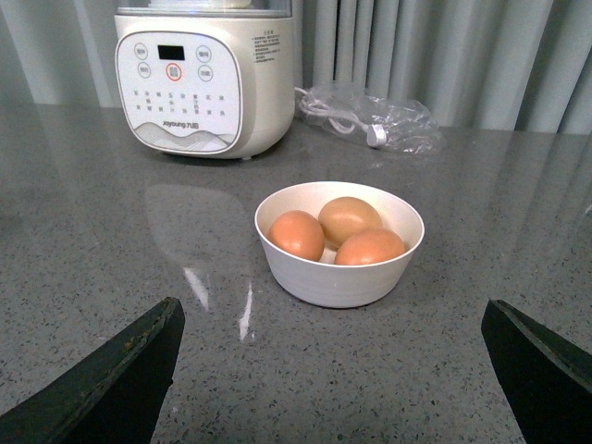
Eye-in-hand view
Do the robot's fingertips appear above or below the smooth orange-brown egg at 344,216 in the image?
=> Below.
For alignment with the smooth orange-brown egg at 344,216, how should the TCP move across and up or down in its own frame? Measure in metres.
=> Right by 0.028 meters / down by 0.065 meters.
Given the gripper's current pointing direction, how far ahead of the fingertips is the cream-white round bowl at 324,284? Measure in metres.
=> Around 0.106 meters.
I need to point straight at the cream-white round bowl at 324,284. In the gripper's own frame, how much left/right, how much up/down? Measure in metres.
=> Right by 0.009 meters / down by 0.077 meters.
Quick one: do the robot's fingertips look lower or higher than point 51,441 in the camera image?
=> Higher.
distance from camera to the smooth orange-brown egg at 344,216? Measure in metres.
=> Around 0.282 meters.
